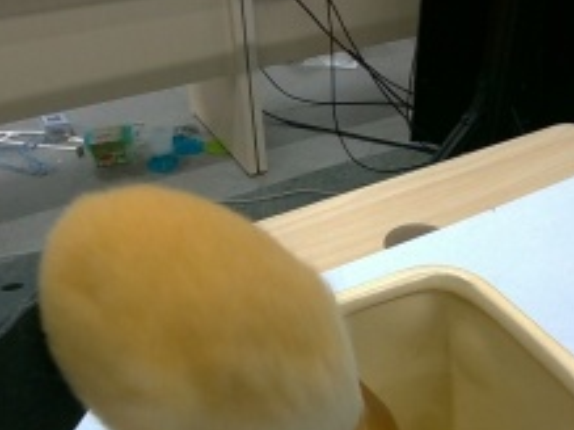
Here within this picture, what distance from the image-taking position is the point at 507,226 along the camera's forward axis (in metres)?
0.371

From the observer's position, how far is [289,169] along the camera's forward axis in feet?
5.922

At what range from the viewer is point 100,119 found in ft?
6.870

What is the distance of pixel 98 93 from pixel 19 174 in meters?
0.574

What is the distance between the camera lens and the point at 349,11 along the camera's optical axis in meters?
1.588

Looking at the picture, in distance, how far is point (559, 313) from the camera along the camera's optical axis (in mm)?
301

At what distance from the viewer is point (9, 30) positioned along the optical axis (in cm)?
128.0

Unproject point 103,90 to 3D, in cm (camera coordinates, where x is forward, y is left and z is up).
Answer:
(144.5, 44.9, 30.5)

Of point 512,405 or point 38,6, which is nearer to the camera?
point 512,405

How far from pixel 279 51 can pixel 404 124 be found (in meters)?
0.613

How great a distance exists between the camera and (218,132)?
1.901 meters

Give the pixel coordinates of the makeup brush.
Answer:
(213,347)

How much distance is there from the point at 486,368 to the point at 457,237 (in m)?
0.205

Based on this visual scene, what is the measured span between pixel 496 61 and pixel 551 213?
914 mm

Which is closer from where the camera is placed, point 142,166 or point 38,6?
point 38,6

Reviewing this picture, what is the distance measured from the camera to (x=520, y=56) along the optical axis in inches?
45.84

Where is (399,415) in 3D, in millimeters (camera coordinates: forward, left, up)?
(196, -40, -71)

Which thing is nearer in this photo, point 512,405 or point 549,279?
point 512,405
